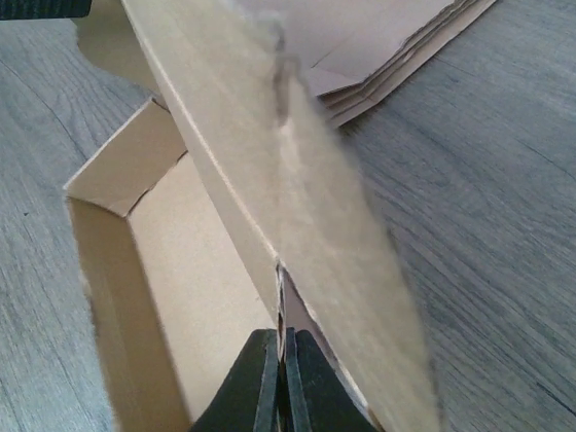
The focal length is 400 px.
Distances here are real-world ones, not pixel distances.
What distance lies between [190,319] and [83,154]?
0.707 ft

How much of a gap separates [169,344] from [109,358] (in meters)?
0.040

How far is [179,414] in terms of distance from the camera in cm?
22.0

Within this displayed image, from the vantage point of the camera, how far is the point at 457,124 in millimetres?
329

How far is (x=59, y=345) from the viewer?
28.4cm

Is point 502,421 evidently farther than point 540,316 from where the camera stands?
No

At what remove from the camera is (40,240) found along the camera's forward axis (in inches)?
12.89

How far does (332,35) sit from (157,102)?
213 mm

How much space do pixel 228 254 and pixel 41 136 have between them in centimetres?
26.7

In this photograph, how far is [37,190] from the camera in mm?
353

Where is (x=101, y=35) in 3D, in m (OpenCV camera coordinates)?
(-0.096, -0.093, 0.200)

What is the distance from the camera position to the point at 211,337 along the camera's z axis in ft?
0.768

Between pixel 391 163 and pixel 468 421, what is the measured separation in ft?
0.599

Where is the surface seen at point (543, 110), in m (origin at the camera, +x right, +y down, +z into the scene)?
(0.205, -0.085, 0.325)

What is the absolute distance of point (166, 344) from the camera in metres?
0.244

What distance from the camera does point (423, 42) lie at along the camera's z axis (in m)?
0.358

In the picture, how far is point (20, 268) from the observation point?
31.7 centimetres

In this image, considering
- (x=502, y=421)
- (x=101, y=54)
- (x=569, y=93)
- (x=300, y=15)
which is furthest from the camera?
(x=300, y=15)

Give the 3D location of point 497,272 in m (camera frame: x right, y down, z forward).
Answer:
(0.139, 0.037, 0.270)

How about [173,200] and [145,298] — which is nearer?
[145,298]

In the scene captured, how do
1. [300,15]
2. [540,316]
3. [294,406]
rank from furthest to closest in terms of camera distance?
[300,15] → [540,316] → [294,406]

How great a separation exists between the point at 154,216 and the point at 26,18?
0.154 m

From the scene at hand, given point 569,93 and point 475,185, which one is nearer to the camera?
point 475,185
